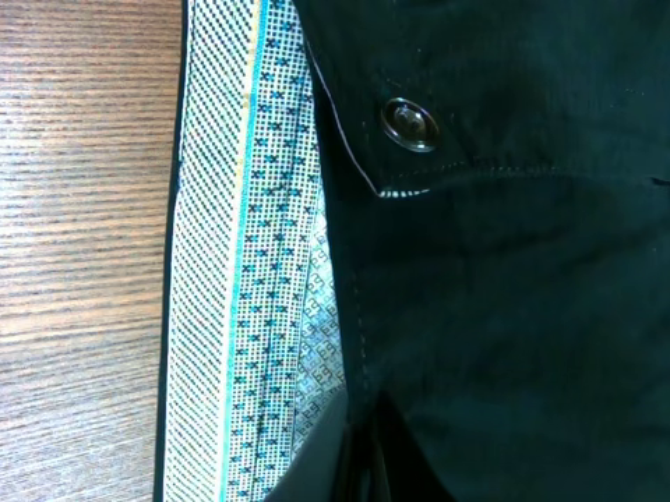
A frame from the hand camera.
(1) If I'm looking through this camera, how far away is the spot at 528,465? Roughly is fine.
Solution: I'd estimate 196 millimetres.
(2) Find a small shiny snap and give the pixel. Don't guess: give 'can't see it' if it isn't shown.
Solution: 406,124
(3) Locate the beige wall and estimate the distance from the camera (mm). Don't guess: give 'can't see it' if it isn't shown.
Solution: can't see it
